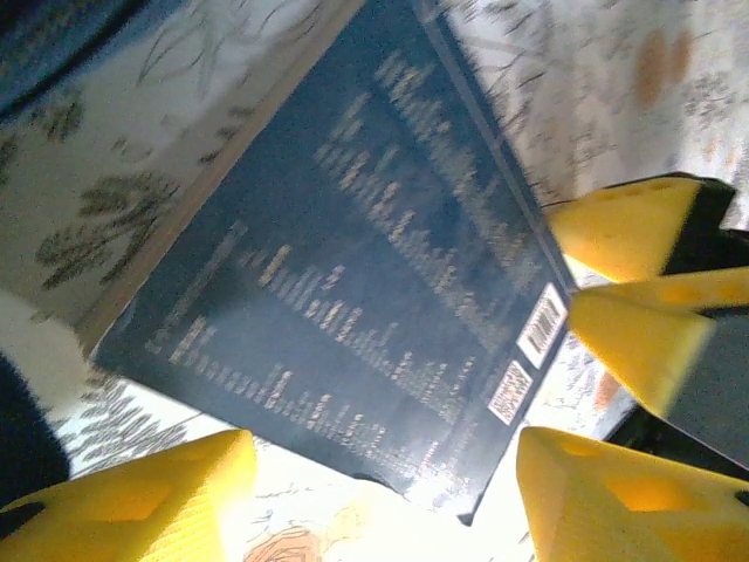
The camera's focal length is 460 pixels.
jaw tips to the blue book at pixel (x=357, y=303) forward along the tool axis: 5cm
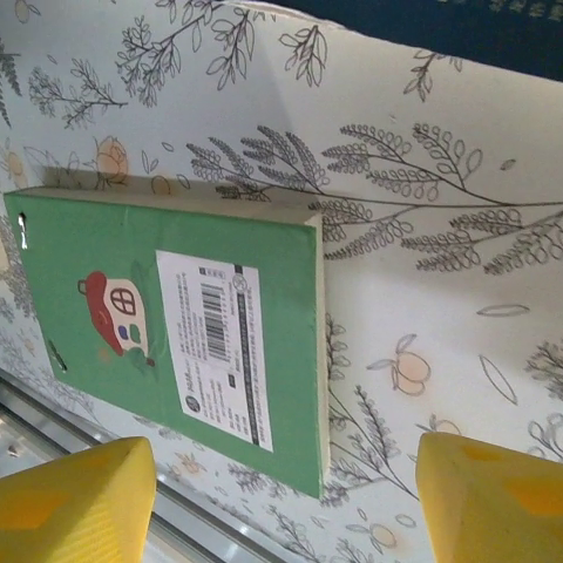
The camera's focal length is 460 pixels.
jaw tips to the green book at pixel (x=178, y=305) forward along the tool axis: 6cm
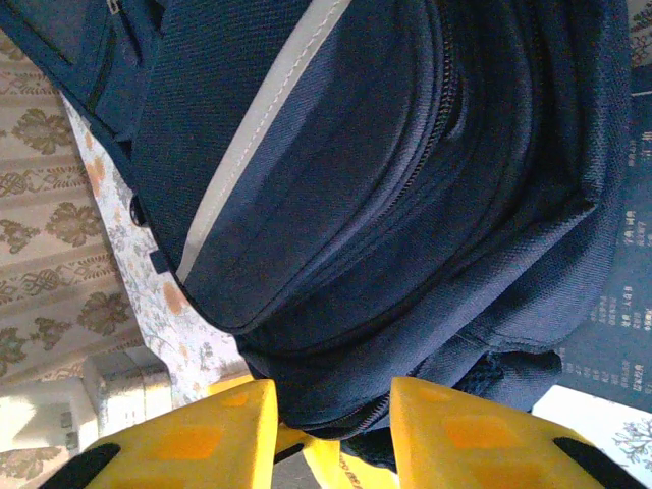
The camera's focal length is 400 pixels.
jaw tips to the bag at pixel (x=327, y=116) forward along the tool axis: 7cm
